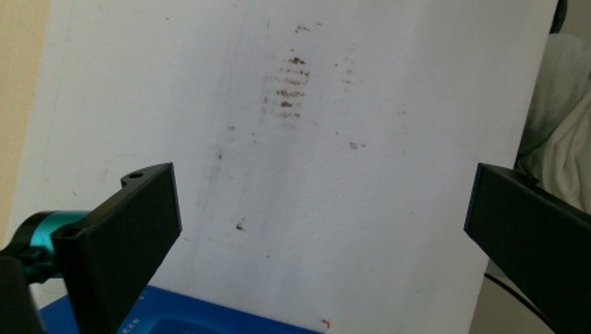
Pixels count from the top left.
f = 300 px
**Question:** the depth at point (x=407, y=301)?
[a] 0.475 m [b] 0.312 m
**Answer:** b

**Question:** In this picture, how far from the camera is point (x=268, y=121)?
[a] 0.311 m [b] 0.467 m
**Answer:** a

**Question:** Is distance camera to point (x=226, y=205) smaller than 0.63 m?
[a] No [b] Yes
**Answer:** b

**Question:** Distance of point (x=358, y=64) from the lens?
[a] 0.193 m [b] 0.077 m [c] 0.122 m [d] 0.307 m
**Answer:** d

**Question:** Depth estimate for point (x=377, y=235), please.
[a] 0.311 m [b] 0.505 m
**Answer:** a

